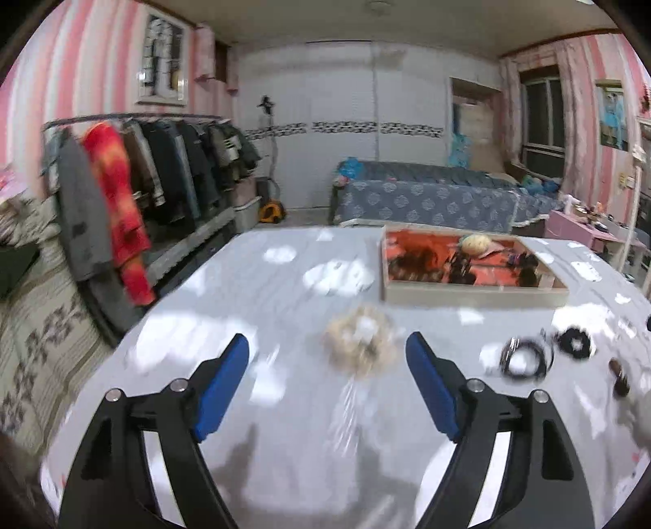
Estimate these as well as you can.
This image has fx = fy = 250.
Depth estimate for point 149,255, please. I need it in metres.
1.355 m
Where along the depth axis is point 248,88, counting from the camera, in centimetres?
277.4 cm
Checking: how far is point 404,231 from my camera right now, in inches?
20.1 in
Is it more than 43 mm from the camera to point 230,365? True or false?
True
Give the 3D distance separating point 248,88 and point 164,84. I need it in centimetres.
164.9 cm
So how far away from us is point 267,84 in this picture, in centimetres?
274.8 cm
